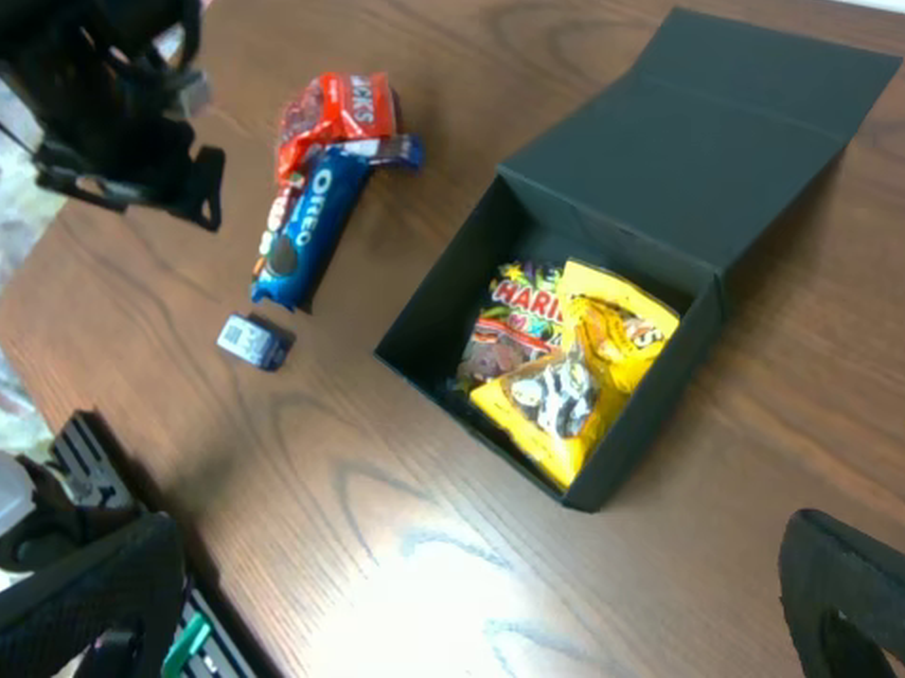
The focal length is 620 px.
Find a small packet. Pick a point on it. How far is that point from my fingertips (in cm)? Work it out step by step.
Where the fingertips would meet: pixel (471, 559), depth ≈ 9.5 cm
Small packet: pixel (341, 110), depth ≈ 65.3 cm
Ahead = object depth - fingertip depth = 65.3 - 9.5 = 55.8 cm
Right of the fingertips ≈ -14.0 cm
Down from the fingertips ≈ -27.2 cm
Total distance = √(ahead² + right² + down²) = √(55.8² + (-14.0)² + (-27.2)²) = 63.6 cm
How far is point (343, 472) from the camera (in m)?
0.563
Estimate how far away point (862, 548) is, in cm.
7.8
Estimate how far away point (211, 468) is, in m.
0.633
